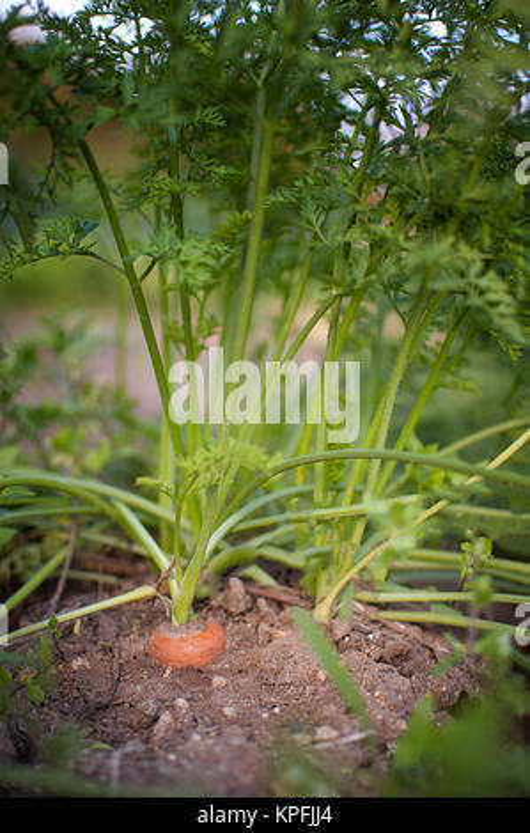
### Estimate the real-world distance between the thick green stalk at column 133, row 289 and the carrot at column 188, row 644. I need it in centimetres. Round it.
16 centimetres

